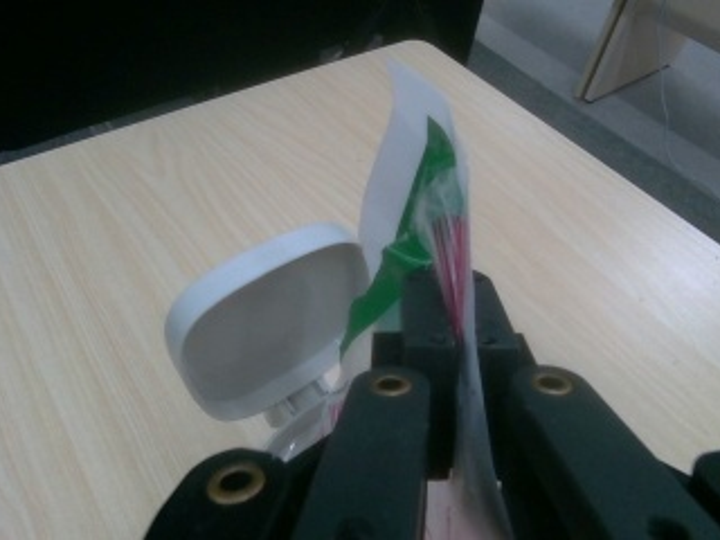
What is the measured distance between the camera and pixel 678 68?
1783 mm

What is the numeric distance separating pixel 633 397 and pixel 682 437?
0.121 ft

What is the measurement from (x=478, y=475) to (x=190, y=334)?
0.321 ft

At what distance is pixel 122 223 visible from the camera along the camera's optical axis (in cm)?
39.3

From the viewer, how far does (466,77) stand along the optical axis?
0.545m

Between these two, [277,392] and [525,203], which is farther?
[525,203]

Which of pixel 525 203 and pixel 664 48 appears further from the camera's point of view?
pixel 664 48

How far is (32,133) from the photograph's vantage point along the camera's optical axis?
606 millimetres

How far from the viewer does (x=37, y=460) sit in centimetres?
28.5

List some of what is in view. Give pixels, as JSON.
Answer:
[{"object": "bag", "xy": [428, 212]}]

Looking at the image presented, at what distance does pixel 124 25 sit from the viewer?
598 mm

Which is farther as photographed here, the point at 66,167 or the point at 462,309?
the point at 66,167

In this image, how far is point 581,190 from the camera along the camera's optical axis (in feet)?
1.442

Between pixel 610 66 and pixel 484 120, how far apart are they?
4.337 ft

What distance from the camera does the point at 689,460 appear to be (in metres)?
0.291

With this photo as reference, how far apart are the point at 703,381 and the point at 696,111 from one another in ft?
5.641

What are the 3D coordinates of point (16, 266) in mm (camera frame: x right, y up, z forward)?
(-244, 3, 365)

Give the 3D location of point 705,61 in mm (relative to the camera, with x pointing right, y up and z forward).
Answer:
(1365, 824, 1825)
